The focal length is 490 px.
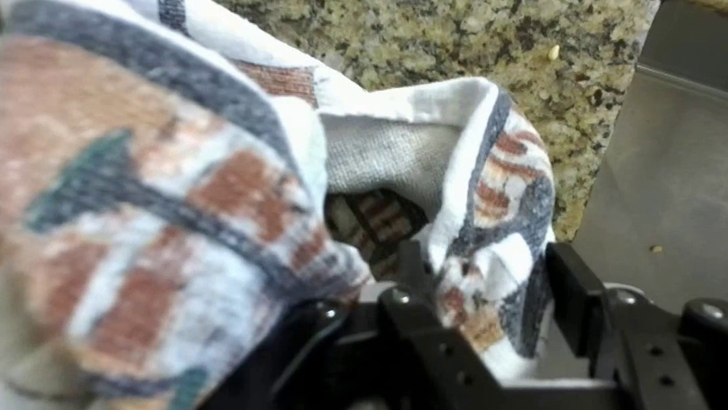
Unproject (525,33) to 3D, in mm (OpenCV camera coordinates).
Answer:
(80, -85, 241)

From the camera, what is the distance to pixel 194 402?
9.5 centimetres

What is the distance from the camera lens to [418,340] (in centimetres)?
9.8

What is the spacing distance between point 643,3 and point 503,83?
78 mm

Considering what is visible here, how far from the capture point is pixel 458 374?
0.09m

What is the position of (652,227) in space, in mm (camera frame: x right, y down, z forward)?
(255, 19, 419)

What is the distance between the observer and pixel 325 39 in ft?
0.80

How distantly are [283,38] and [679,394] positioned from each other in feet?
0.72

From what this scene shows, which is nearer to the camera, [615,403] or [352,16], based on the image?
[615,403]

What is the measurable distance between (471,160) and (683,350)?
0.09 m

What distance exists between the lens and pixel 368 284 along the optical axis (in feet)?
0.46

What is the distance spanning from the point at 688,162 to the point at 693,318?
0.36 metres

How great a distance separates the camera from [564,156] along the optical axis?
0.25 meters

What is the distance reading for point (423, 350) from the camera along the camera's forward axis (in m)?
0.10

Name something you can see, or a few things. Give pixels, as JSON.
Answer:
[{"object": "towel", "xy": [503, 245]}]

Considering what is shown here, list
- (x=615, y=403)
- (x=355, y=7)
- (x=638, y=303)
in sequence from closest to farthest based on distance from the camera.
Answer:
(x=615, y=403), (x=638, y=303), (x=355, y=7)

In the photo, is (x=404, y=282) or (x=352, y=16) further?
(x=352, y=16)

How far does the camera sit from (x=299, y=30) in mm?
244
